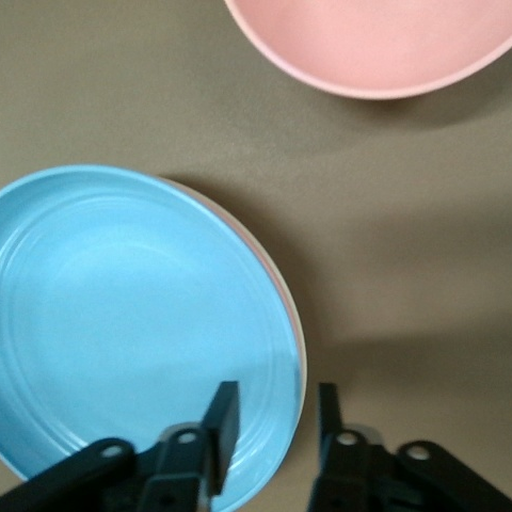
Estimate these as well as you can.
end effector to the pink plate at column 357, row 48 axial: 4.0 cm
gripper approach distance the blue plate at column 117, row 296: 7.3 cm
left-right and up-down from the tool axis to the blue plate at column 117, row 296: 9.5 cm left, 3.0 cm up
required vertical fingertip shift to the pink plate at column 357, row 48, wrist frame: 15.1 cm up
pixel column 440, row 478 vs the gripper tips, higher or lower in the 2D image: lower
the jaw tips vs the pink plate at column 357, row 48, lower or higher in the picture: lower
